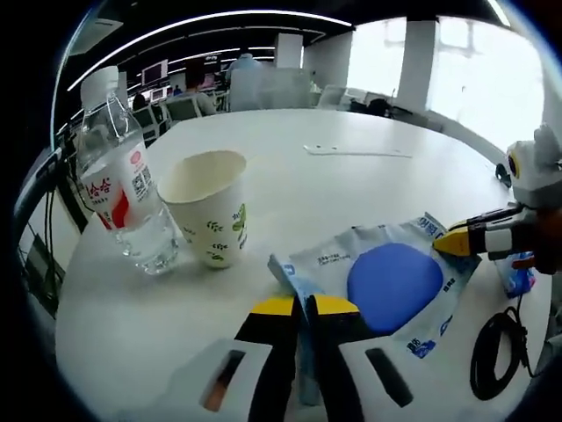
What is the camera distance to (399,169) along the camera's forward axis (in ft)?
1.11

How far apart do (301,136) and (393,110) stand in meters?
2.62

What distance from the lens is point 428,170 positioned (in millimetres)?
359

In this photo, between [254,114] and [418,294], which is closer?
[418,294]

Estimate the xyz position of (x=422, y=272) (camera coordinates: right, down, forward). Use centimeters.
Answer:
(11.3, 5.1, 13.7)

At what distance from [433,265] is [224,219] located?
0.19 meters

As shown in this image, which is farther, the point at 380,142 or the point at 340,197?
the point at 380,142

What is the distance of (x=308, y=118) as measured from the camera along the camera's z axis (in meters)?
0.62

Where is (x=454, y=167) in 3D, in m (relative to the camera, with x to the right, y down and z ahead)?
(0.513, -0.164, 0.437)

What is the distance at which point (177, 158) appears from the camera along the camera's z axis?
1.074ft

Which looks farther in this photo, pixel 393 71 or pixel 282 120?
pixel 393 71

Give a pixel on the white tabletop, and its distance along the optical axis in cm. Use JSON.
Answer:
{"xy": [351, 185], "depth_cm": 26.9}

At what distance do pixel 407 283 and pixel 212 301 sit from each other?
15.9 cm

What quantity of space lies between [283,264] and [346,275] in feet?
0.16

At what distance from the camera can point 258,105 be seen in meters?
0.86

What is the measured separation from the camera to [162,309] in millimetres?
111

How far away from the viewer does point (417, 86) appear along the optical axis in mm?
1870

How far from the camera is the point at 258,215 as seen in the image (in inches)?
8.09
